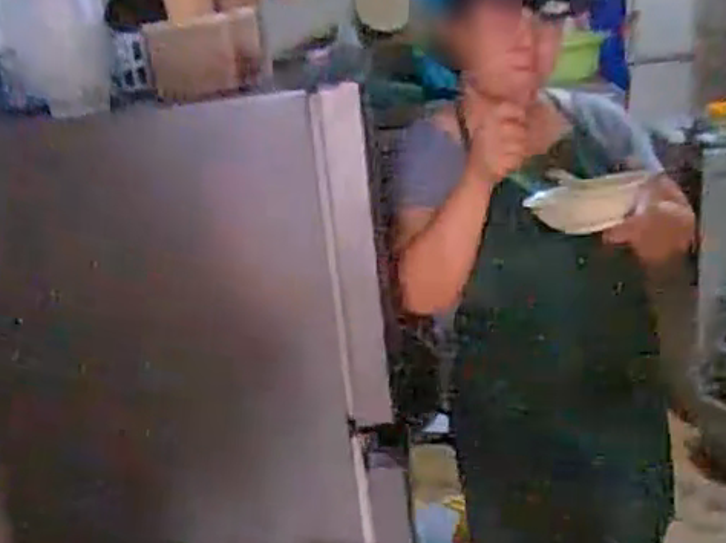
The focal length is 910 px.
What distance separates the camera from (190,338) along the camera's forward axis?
1415 mm

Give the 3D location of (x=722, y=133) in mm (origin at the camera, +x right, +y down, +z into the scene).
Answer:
(1001, -374, 2716)

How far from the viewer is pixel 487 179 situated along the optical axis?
49.27 inches

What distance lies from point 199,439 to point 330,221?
0.47 m

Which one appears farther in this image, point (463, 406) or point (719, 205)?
point (719, 205)

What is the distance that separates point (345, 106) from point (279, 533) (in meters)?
0.69

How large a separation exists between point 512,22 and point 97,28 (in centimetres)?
56.8

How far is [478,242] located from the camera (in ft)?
4.38

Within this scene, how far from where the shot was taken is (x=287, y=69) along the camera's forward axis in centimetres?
144.5

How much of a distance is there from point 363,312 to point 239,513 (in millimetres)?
446

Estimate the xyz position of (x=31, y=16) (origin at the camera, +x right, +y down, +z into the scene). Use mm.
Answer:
(-412, -313, 1147)

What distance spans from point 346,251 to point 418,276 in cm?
25.2

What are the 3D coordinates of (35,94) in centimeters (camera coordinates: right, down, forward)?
(-43.1, -23.1, 120.4)

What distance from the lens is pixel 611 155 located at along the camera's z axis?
142.2cm

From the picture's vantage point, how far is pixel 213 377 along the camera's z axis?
141.5 centimetres

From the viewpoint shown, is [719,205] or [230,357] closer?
[230,357]

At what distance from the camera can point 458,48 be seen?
1.42 m

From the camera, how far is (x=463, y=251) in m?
1.35

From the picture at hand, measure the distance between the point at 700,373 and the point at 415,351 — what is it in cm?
138.9

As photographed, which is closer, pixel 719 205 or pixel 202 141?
pixel 202 141

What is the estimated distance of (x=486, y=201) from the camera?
50.15 inches
